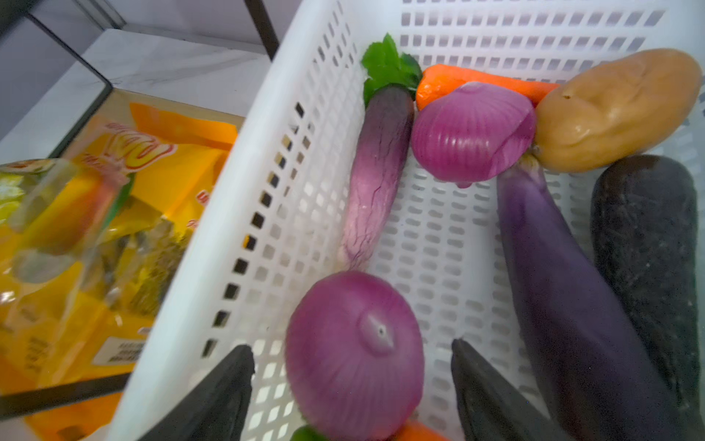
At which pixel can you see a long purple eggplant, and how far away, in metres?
(572, 286), 0.122 metres

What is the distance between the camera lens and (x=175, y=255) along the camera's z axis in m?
0.148

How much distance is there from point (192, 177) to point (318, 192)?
75mm

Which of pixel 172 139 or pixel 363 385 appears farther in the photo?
pixel 172 139

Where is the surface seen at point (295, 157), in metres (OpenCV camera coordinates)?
(-0.029, -0.029, 0.135)

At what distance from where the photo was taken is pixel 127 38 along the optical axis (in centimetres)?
36.7

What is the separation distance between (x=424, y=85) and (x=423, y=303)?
0.154m

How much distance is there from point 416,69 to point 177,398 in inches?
9.02

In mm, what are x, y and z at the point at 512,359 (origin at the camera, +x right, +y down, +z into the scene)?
(99, 82, 149)

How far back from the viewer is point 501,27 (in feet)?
0.590

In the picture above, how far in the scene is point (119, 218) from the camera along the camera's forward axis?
0.141 meters

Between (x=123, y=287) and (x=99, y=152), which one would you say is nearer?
(x=123, y=287)

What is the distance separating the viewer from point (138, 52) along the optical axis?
350 mm

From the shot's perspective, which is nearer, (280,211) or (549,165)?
(280,211)

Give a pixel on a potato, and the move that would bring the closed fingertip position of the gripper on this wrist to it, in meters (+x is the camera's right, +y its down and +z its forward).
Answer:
(618, 107), offset (0.150, -0.105, 0.041)

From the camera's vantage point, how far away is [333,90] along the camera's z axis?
0.166 meters

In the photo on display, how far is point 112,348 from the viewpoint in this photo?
0.126m

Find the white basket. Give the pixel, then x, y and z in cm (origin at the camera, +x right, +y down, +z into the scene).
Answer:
[213,213], at (-5.5, 0.0, 10.2)

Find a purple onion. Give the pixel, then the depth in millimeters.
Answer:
[343,381], 108 millimeters

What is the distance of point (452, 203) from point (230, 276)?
157mm

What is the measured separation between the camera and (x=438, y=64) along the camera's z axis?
198 millimetres
